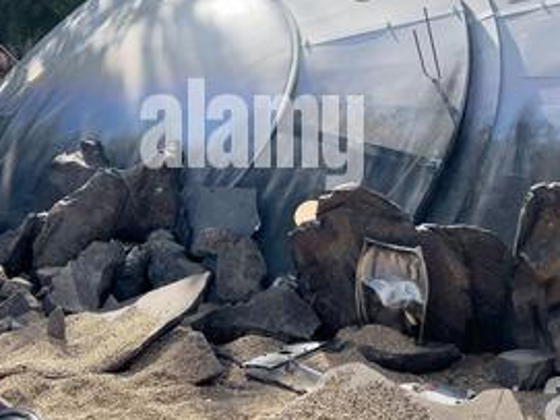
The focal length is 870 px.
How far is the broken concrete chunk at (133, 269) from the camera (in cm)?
459.4
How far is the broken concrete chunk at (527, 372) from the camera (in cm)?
355.1
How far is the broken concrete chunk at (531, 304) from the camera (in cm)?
378.1
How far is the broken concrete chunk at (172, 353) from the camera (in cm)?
367.0
